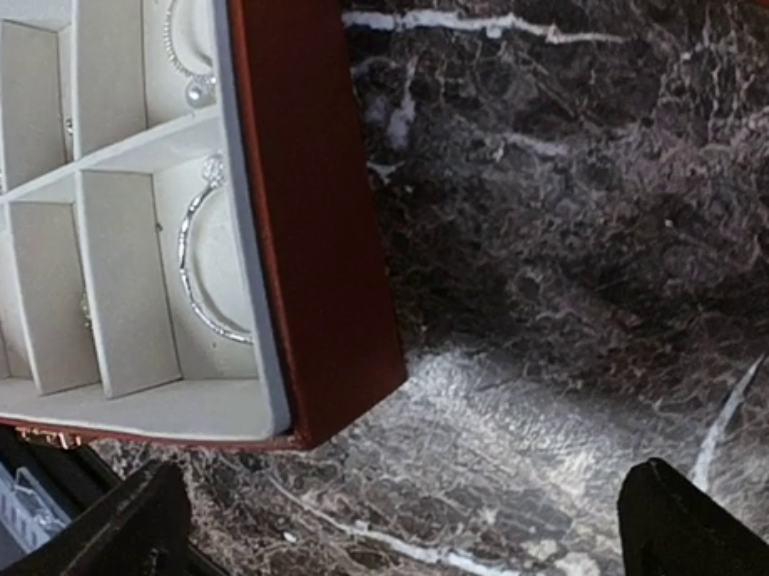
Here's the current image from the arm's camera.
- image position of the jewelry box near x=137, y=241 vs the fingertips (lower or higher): higher
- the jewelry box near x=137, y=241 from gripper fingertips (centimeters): 14
